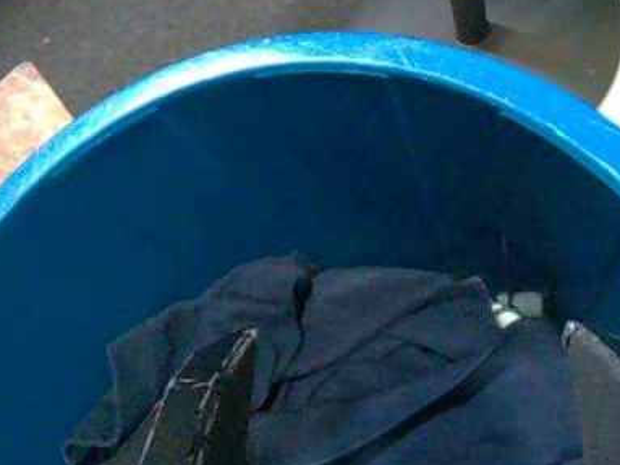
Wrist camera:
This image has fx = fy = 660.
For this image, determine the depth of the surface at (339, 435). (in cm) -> 31.2 centimeters.
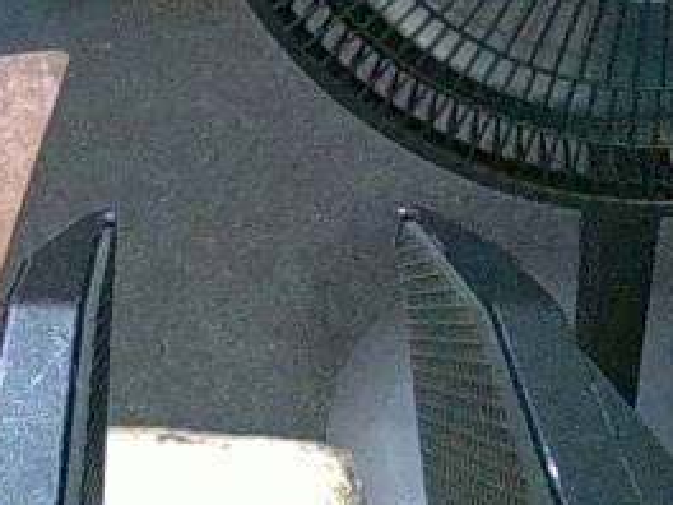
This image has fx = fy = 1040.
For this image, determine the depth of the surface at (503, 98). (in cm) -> 41.7 centimeters.
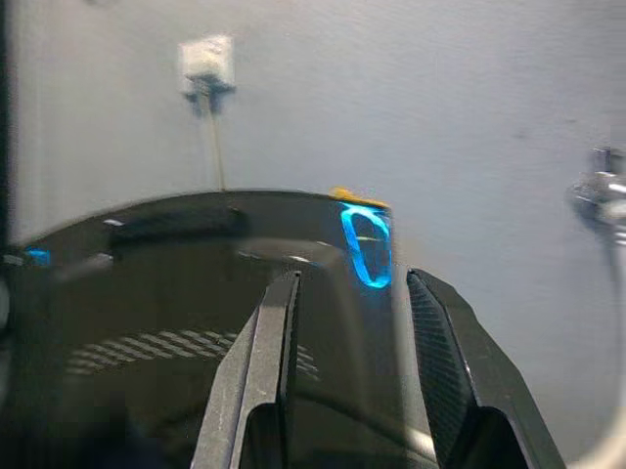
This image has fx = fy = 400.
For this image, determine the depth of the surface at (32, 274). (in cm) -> 47.2 centimeters.
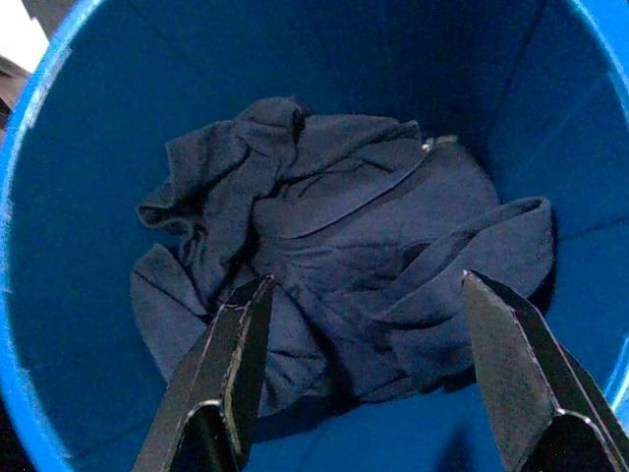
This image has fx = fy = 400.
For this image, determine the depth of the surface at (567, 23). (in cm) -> 14.8 centimeters.
